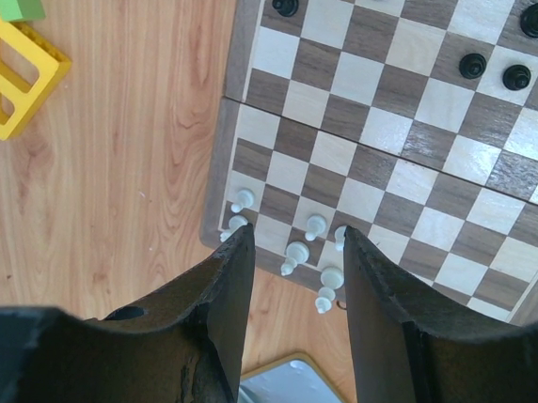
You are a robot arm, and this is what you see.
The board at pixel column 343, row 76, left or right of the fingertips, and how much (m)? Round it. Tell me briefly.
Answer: 0.03 m right or so.
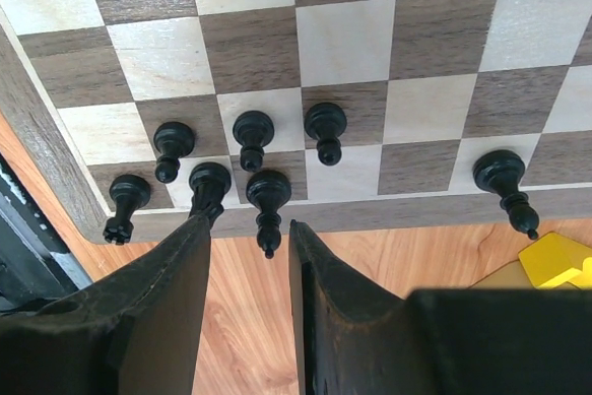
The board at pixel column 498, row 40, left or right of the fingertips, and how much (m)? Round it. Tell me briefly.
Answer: 0.08 m right or so.
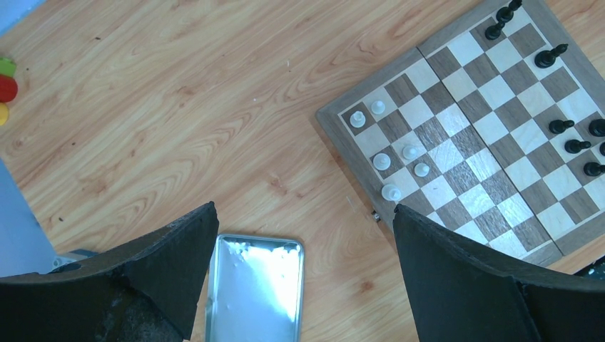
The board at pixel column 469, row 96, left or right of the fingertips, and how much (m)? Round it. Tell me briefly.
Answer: 0.19 m right or so.
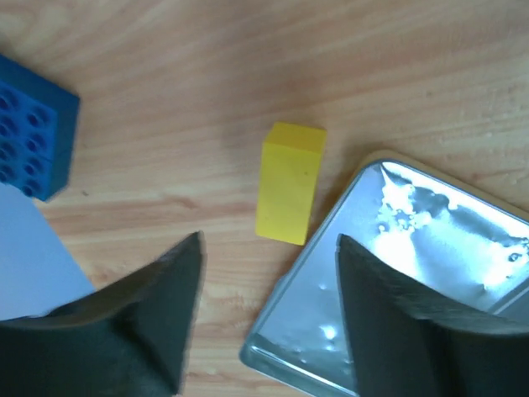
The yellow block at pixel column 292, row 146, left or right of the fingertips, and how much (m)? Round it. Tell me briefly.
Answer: 0.01 m right or so.
